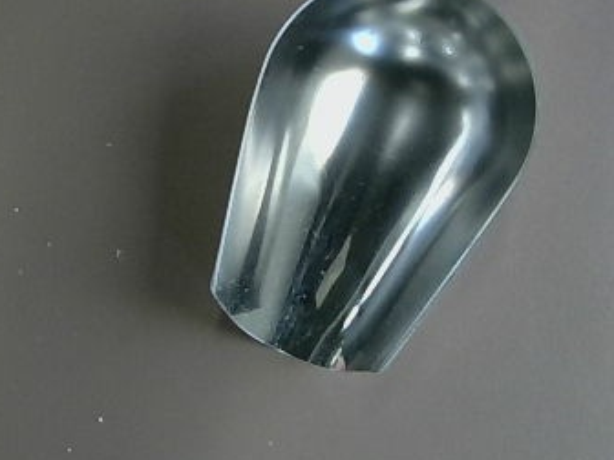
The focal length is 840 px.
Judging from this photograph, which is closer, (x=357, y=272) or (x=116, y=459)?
(x=357, y=272)

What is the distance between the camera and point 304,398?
12.77 inches

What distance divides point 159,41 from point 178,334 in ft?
0.378

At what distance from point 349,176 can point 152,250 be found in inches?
3.27

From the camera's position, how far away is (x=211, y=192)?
1.078 feet

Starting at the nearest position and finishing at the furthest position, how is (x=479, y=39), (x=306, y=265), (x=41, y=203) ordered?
(x=479, y=39) < (x=306, y=265) < (x=41, y=203)

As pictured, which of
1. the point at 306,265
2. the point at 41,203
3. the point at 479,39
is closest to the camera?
the point at 479,39

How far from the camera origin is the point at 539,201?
0.324 m

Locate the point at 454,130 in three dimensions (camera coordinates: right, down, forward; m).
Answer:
(0.053, -0.036, 0.301)

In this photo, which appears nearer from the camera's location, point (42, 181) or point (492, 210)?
point (492, 210)

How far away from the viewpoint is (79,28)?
0.333 meters

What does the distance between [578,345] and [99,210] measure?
7.51 inches

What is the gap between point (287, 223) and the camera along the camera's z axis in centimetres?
30.8

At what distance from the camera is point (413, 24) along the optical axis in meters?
0.293

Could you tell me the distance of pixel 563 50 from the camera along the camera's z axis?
325 millimetres

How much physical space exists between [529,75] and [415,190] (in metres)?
0.056

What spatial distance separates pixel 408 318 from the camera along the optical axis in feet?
0.990

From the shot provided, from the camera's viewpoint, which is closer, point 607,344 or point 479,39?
point 479,39

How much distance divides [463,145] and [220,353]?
4.75 inches

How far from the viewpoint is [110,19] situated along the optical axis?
0.332 metres

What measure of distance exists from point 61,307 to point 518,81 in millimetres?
190

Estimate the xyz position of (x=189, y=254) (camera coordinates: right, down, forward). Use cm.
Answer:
(-4.5, 0.9, 32.8)

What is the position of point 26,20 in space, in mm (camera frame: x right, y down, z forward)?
(-111, -83, 334)
